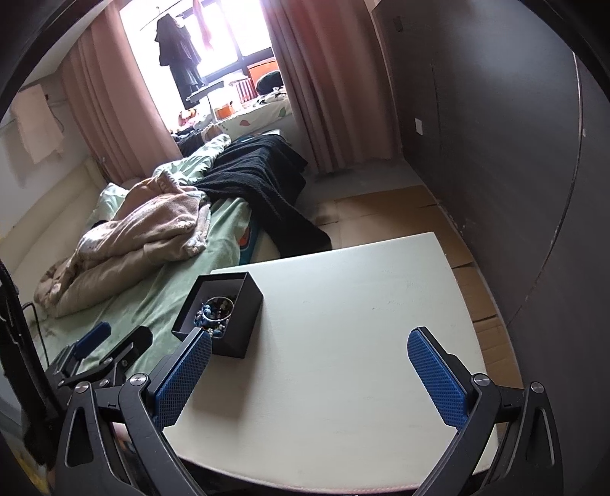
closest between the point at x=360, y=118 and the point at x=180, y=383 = point at x=180, y=383
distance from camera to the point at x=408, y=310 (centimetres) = 27.5
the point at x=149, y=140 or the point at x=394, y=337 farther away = point at x=149, y=140
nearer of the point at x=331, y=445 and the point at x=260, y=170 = point at x=331, y=445
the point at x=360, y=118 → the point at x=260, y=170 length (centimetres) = 90.1
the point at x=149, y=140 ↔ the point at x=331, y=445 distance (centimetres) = 212.7
